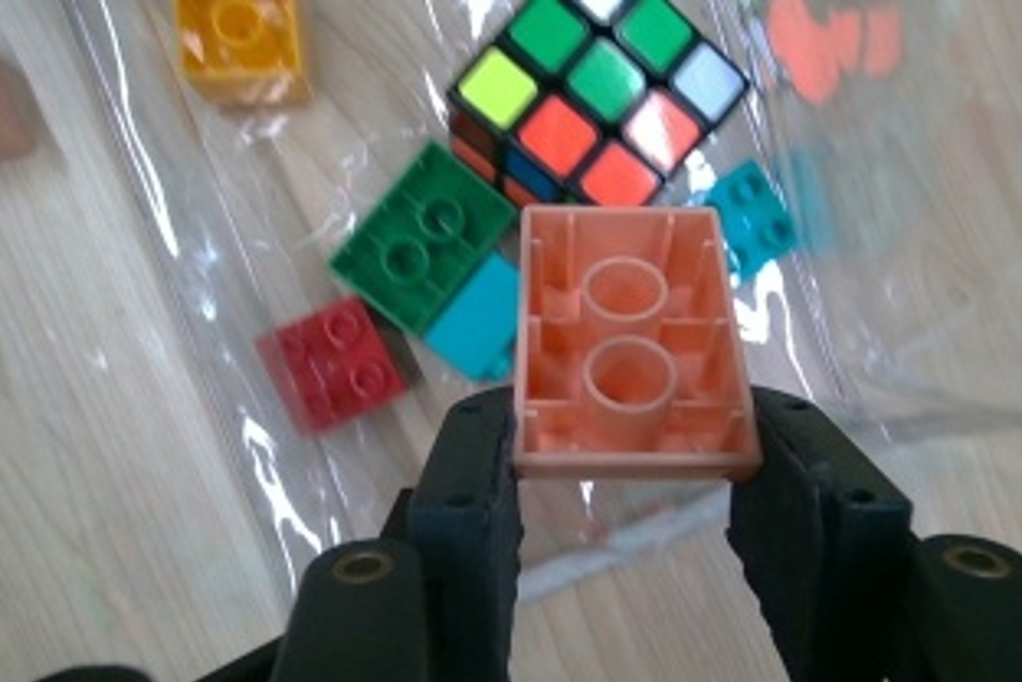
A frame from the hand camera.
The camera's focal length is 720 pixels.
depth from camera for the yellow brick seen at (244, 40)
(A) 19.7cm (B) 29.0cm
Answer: (A) 19.7cm
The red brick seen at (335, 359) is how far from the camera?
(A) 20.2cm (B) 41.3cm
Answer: (A) 20.2cm
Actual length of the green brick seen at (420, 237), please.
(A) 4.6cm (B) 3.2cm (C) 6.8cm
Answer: (A) 4.6cm
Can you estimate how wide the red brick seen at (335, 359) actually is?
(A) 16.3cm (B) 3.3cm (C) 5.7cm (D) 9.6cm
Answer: (B) 3.3cm
